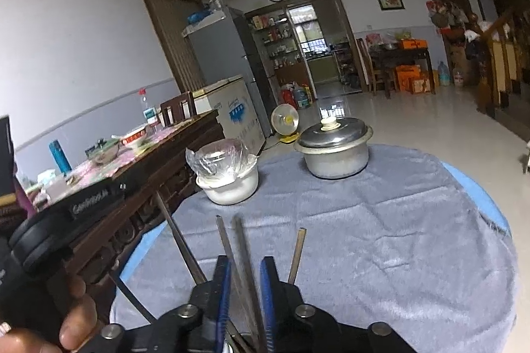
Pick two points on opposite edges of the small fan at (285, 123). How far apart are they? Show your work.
True size ≈ 30.6 cm
Edges: (271, 124), (298, 123)
Size in pixels = √((298 - 271)² + (124 - 123)²) = 27 px
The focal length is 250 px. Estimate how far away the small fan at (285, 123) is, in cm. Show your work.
Distance from the camera = focal length × true size / size in pixels = 250 × 30.6 / 27 = 283.3 cm
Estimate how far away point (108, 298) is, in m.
0.537
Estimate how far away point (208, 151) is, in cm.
65.3
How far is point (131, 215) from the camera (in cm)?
64.8
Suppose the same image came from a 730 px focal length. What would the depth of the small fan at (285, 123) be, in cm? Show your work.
Distance from the camera = focal length × true size / size in pixels = 730 × 30.6 / 27 = 827.3 cm
